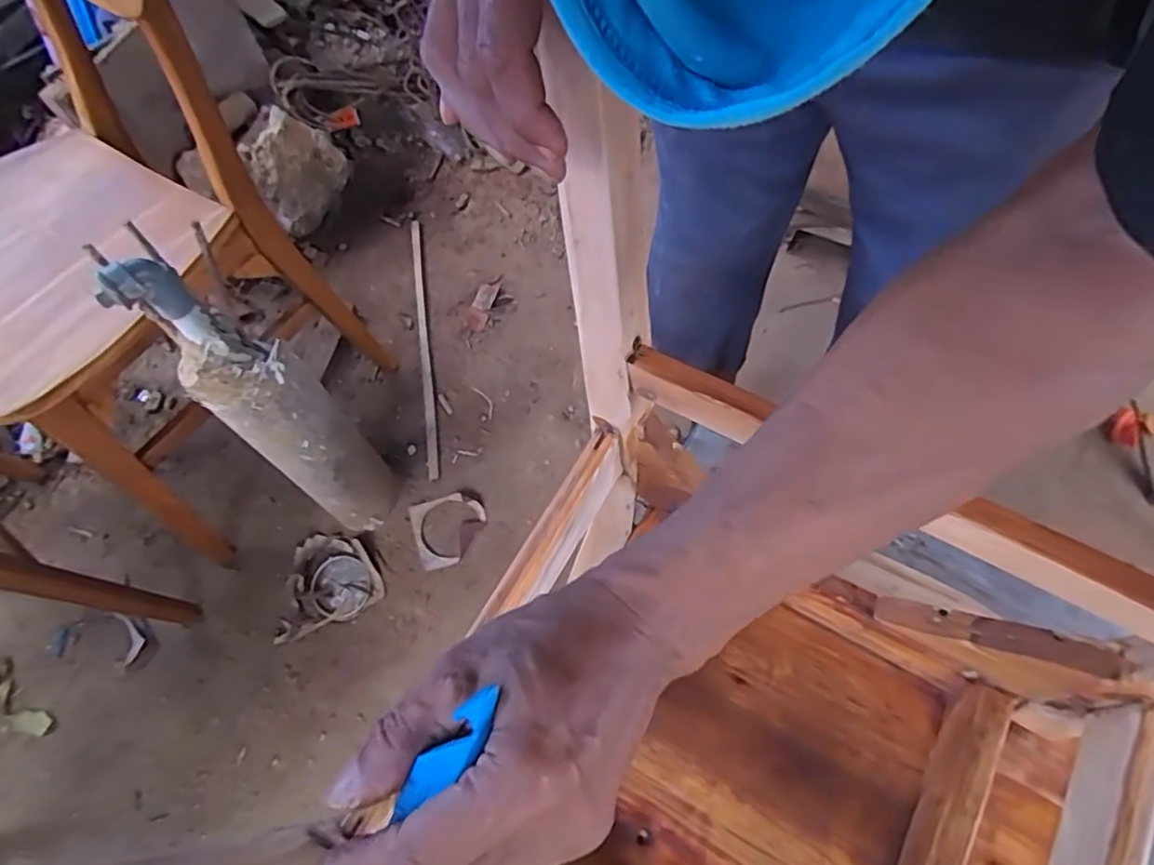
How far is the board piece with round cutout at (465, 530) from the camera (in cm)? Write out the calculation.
Opposite edges: (414, 541), (487, 518)
Actual span ≈ 12.7 cm
Span in the image = √((487 − 414)² + (541 − 518)²) = 77 px
Focal length ≈ 640 px
Depth = focal length × actual span ÷ span in the image = 640 × 12.7 ÷ 77 = 105.6 cm
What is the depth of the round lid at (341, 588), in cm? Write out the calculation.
Opposite edges: (341, 553), (341, 622)
Actual span ≈ 11.2 cm
Span in the image = 622 − 553 = 69 px
Depth = focal length × actual span ÷ span in the image = 640 × 11.2 ÷ 69 = 103.9 cm
